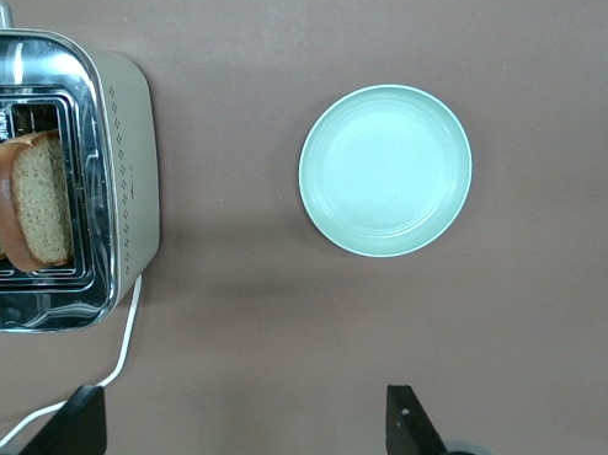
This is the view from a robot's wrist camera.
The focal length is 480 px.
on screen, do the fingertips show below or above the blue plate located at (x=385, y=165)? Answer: below
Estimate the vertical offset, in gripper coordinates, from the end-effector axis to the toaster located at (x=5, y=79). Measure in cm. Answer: 14.8 centimetres up
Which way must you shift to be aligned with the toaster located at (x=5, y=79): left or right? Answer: left
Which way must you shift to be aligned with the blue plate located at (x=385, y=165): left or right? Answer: right
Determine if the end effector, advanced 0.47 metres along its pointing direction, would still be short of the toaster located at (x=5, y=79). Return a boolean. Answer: false
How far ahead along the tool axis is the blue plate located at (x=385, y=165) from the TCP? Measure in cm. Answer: 40.6 centimetres
